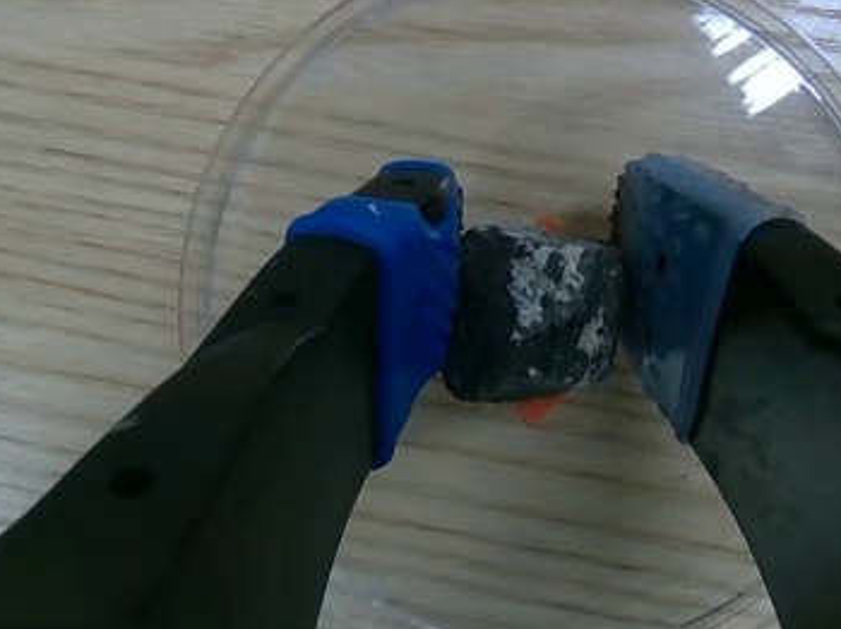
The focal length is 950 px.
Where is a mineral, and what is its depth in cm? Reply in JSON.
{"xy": [527, 315], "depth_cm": 12.9}
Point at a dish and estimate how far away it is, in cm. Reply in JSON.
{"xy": [263, 133], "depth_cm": 13.1}
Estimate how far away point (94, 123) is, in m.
0.133
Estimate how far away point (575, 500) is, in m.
0.125
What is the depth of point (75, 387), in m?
0.131
